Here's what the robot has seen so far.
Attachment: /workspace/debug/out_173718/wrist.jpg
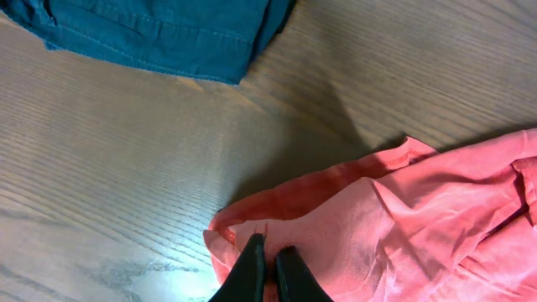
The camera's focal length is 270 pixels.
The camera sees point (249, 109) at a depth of 30.1 cm.
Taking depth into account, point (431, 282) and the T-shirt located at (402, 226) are 6.0 cm apart.
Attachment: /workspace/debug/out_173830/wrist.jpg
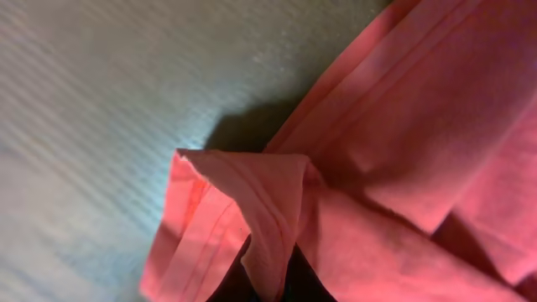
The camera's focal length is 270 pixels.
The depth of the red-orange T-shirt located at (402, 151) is 12.3 cm.
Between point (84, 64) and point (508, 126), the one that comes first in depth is point (508, 126).
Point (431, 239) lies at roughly 13.2 cm from the camera.
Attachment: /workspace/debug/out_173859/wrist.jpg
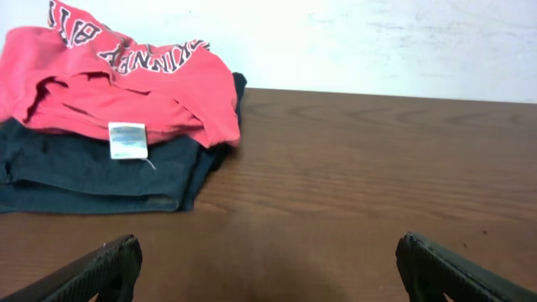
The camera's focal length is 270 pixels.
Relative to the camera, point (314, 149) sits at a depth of 41.5 cm.
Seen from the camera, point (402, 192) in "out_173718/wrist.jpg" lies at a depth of 27.4 cm.
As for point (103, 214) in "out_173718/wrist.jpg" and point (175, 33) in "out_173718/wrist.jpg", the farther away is point (103, 214) in "out_173718/wrist.jpg".
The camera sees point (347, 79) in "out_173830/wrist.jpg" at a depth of 12.4 cm.
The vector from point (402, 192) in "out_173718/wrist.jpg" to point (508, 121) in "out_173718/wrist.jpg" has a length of 16.8 cm.
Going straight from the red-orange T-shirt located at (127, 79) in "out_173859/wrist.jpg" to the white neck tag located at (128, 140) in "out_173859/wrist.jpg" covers 9.8 cm.
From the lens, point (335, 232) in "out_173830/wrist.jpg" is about 12.9 cm away.
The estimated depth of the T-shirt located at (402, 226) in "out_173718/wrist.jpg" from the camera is 26.8 cm.
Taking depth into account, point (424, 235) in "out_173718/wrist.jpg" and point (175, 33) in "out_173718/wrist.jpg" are 29.8 cm apart.
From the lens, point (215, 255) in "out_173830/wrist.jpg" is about 14.2 cm away.
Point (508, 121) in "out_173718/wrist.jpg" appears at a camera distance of 31.5 cm.
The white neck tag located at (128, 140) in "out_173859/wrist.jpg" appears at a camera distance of 26.5 cm.
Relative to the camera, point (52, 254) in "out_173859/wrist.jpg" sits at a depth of 24.9 cm.
